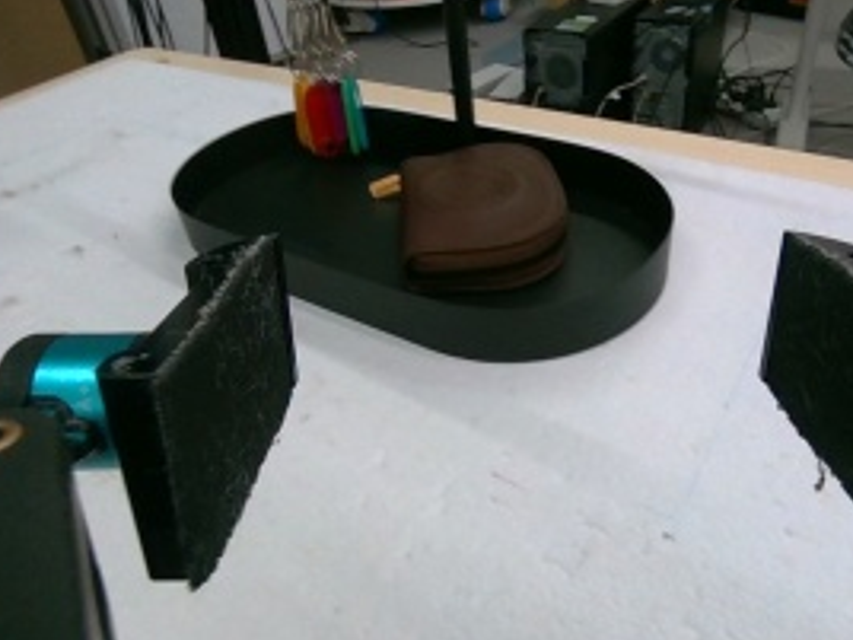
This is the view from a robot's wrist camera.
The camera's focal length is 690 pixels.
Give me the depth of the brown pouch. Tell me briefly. 33.8 cm, roughly.
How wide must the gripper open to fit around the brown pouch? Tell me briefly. About 8.4 cm, judging by the image.
